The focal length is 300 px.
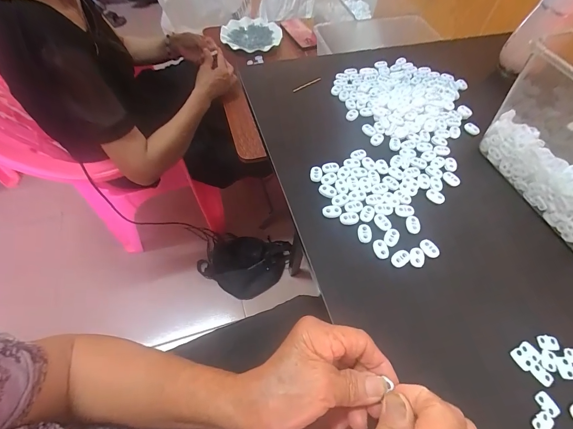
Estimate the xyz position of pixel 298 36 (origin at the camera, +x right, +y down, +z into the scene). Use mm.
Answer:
(40, -608, 1010)

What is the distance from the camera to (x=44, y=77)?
534mm

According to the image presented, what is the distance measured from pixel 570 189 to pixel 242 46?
889mm

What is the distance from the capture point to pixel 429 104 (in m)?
0.45

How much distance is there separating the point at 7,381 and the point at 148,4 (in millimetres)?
2468

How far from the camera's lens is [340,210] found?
352 millimetres

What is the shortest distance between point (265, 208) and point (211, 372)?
0.84m

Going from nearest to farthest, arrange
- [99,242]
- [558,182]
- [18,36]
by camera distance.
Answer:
1. [558,182]
2. [18,36]
3. [99,242]

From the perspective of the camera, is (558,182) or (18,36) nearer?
(558,182)

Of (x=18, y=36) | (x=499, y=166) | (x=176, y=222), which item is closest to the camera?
(x=499, y=166)

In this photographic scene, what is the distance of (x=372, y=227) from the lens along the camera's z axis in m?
0.34

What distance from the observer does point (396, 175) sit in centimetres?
38.5

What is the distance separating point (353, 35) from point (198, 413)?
2.846 feet

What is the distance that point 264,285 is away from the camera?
1.02 m

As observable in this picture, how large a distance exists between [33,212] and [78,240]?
9.08 inches

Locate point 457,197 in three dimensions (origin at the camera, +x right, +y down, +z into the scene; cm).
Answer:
(21.7, -2.1, 37.6)

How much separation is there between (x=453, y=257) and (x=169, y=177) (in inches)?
29.19

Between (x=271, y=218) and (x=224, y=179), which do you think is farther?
(x=271, y=218)

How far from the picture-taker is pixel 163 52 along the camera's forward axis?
0.83 metres

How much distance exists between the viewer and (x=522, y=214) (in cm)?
37.3

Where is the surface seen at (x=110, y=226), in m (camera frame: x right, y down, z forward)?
(-0.602, 0.040, 1.016)

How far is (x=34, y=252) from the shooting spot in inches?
53.92

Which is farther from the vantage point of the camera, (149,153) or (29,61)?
(149,153)
